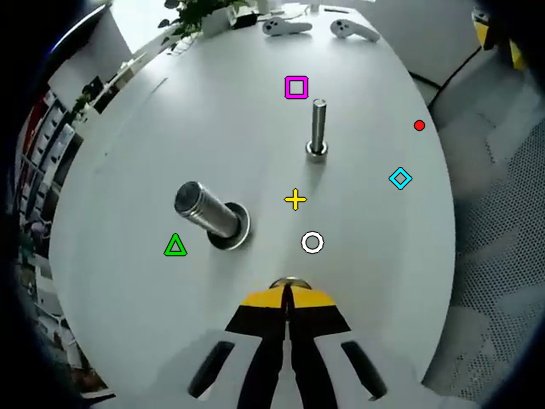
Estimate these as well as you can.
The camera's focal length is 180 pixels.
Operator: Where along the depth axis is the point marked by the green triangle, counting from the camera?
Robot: 14.8 cm.
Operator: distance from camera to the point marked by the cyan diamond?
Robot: 14.6 cm.
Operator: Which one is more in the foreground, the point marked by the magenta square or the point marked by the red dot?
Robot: The point marked by the red dot.
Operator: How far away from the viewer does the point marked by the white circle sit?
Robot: 13.6 cm.
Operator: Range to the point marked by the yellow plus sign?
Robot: 15.0 cm.
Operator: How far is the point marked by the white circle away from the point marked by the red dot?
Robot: 20.4 cm.
